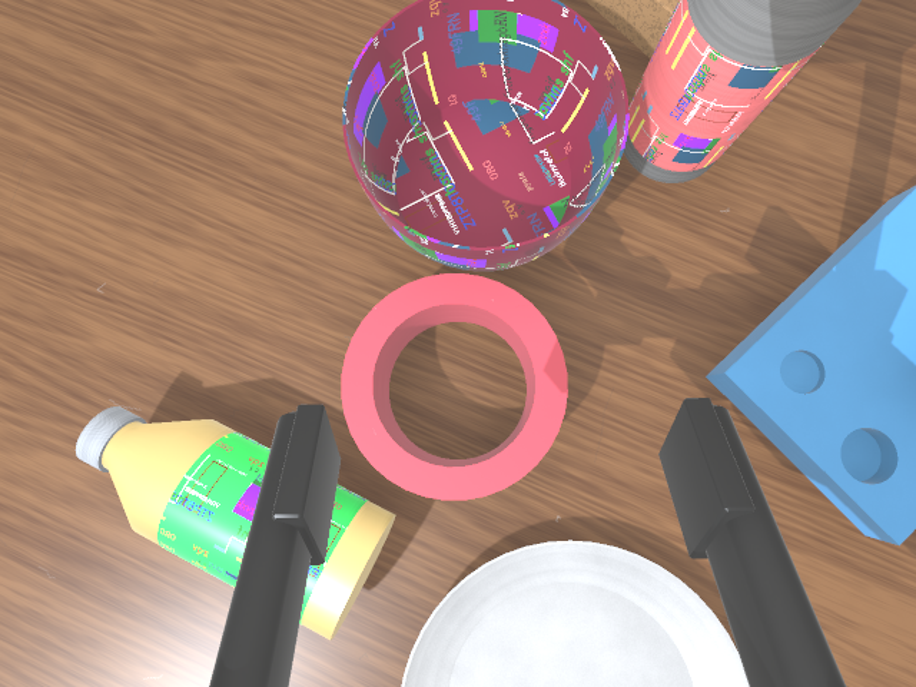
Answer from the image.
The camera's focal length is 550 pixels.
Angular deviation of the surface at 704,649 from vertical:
62 deg
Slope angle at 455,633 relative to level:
26 deg
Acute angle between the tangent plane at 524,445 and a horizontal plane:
1 deg
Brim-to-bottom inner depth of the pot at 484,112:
71 millimetres
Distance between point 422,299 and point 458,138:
115 millimetres
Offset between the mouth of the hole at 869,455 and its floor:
11 millimetres
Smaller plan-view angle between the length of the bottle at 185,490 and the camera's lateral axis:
26 deg
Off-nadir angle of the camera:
8 deg
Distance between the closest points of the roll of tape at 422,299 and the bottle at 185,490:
16 millimetres
